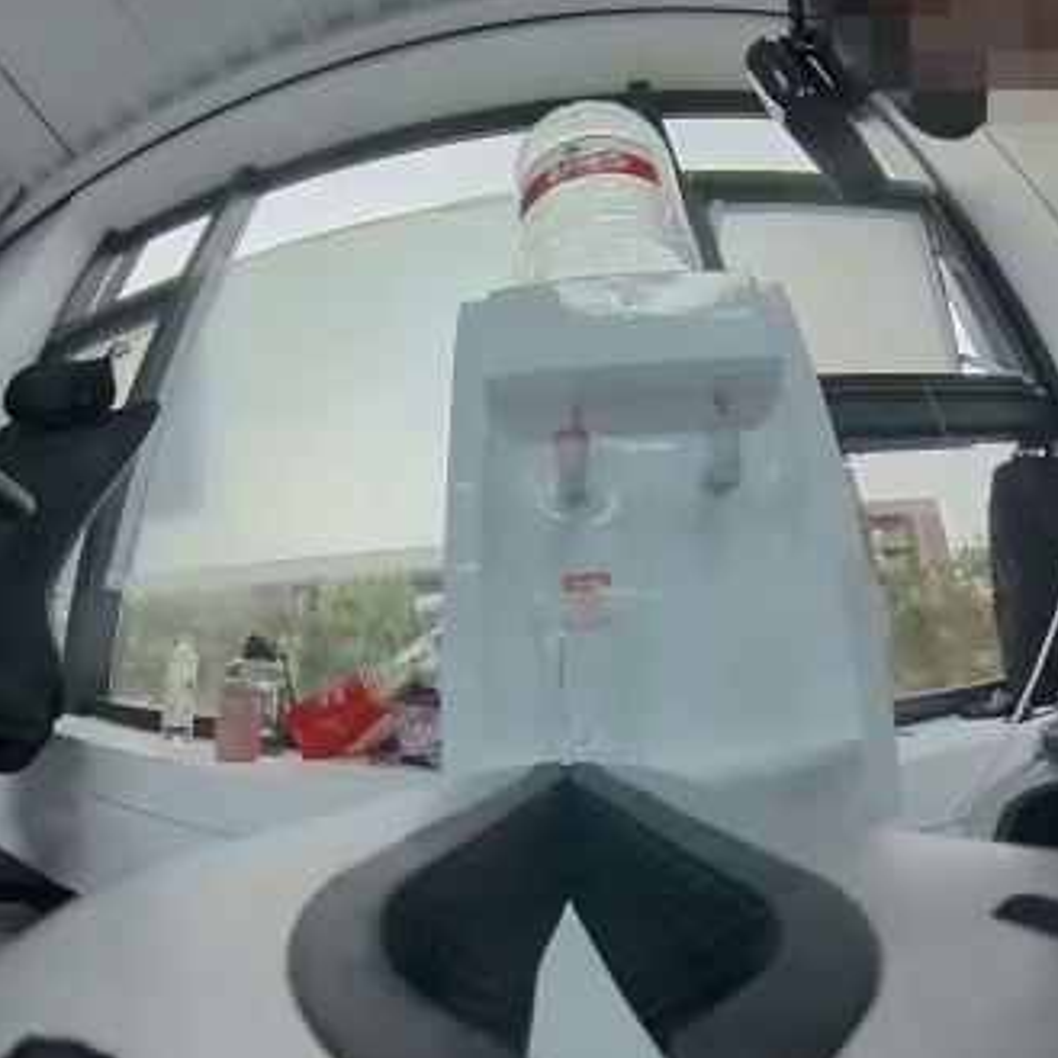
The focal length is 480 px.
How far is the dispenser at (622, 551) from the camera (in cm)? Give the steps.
Real size ≈ 29.6 cm
Endpoints: (445, 551), (863, 551)
Size in pixels = 863 - 445 = 418 px
Distance = focal length · real size / size in pixels = 480 · 29.6 / 418 = 34.0 cm
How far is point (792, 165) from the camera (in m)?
1.383
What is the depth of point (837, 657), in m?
0.294
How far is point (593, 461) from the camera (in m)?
0.382
